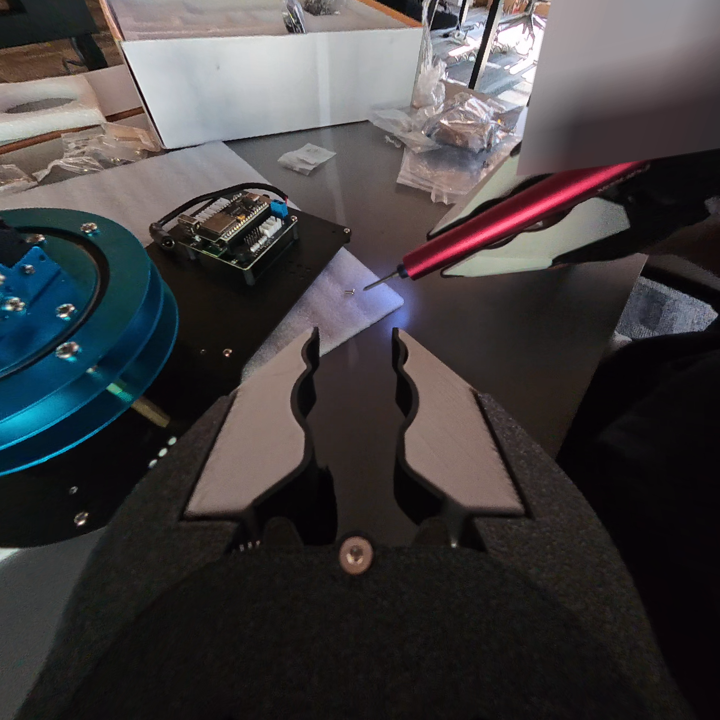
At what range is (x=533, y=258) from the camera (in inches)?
7.27

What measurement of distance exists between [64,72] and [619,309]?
10.968ft

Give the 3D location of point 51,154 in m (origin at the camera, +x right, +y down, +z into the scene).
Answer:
(-0.328, -0.219, 0.322)

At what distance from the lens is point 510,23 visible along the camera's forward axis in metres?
3.253

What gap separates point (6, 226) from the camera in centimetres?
10.7

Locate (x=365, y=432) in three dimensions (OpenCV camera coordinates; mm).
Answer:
(3, 44, 181)

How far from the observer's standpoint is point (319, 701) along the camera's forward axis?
3.8cm

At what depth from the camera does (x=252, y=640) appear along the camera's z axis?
1.67 inches

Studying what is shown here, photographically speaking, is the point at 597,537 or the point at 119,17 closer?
the point at 597,537

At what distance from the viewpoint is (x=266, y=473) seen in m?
0.069

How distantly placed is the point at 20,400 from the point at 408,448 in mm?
123

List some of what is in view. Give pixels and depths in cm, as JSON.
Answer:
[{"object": "circuit board", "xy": [237, 230], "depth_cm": 21.1}, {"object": "tiny screw", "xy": [350, 291], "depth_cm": 23.6}, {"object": "white box", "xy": [272, 74], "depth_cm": 32.9}, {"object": "screwdriver", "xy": [502, 224], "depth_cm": 18.0}, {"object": "small packet", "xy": [306, 156], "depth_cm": 34.7}, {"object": "black base plate", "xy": [218, 311], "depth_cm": 20.8}]

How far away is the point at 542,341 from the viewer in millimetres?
226

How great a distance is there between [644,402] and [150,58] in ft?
1.653

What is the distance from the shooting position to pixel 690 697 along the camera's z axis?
133 mm

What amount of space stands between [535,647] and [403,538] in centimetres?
12.3

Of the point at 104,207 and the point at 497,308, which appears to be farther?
the point at 104,207

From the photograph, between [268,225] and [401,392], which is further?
[268,225]
